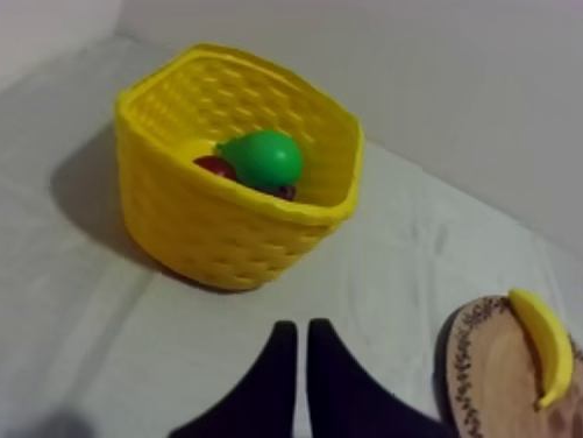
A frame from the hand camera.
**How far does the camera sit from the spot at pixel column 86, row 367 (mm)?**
256 millimetres

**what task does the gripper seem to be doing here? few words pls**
moving toy fruit between basket and plate

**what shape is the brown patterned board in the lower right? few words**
round, like a disc

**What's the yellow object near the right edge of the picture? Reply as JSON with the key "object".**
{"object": "banana"}

